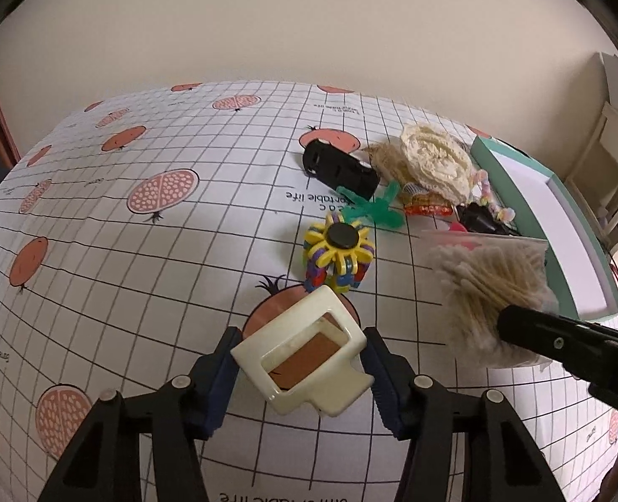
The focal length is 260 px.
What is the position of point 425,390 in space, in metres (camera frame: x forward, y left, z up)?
(0.069, -0.039, -0.044)

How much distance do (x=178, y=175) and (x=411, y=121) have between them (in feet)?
1.085

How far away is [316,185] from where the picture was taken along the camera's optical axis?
0.216 meters

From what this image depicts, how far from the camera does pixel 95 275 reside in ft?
0.476

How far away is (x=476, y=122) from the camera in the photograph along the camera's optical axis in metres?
0.407

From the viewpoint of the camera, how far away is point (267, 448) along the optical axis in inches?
3.94

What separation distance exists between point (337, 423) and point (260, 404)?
1.63 inches

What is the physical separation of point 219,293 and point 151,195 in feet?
0.414

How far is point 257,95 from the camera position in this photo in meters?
0.345

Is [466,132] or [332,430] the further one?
[466,132]

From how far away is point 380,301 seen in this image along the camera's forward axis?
0.507 feet

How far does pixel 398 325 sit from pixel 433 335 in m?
0.025

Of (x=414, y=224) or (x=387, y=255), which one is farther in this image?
(x=414, y=224)

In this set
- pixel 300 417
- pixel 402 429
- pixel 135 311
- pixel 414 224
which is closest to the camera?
pixel 402 429

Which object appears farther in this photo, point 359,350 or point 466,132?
point 466,132

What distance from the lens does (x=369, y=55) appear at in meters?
0.370

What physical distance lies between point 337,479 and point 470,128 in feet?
1.745

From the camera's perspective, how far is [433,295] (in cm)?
16.0

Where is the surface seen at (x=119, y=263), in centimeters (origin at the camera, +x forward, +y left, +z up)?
(15.4, 14.0, -0.7)

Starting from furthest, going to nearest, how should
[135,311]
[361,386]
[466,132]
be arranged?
1. [466,132]
2. [135,311]
3. [361,386]

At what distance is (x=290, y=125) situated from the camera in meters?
0.282

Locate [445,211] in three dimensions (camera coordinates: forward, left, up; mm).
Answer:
(196, -116, 35)

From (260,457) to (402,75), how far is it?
0.563m
